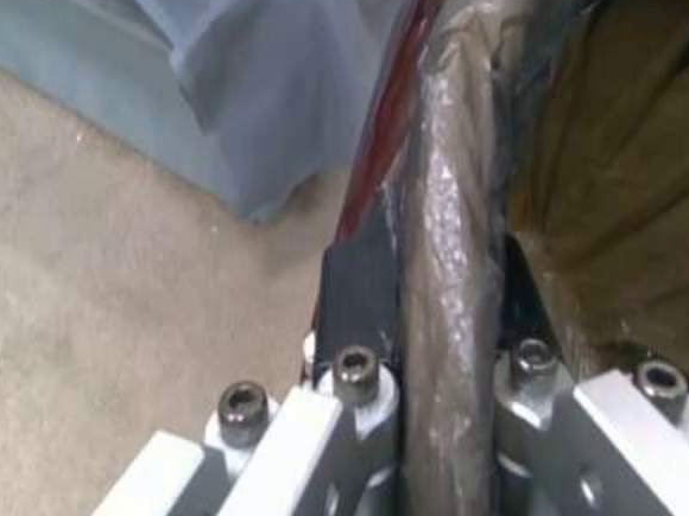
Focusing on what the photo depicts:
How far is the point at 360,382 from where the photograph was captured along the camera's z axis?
0.10 meters

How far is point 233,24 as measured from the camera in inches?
15.95

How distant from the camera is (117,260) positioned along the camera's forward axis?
604 mm

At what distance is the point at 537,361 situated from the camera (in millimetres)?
102

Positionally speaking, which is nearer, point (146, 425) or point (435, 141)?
point (435, 141)

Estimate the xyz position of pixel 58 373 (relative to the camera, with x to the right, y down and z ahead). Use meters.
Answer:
(-0.258, 0.078, 0.536)

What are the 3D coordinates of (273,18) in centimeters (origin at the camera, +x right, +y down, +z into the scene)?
(-5.1, -13.0, 41.3)

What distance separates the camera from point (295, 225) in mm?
649

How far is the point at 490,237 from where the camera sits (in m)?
0.11

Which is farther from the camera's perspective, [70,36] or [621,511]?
[70,36]

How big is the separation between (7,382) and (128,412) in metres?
0.11

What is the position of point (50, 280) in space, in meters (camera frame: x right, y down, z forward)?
(-0.292, 0.016, 0.585)

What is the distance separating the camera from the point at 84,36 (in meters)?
0.59

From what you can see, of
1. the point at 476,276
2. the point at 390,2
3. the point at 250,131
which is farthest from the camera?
the point at 390,2

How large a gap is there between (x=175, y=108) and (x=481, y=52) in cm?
52.2

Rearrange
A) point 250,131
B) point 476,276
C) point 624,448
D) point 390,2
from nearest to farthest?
point 624,448 → point 476,276 → point 250,131 → point 390,2

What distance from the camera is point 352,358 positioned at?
0.10 meters

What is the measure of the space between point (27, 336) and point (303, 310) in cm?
25.8

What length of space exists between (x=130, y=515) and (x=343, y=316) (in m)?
0.05

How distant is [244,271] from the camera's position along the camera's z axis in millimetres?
613

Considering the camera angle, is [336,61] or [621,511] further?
[336,61]

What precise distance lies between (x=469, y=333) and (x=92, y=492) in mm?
467
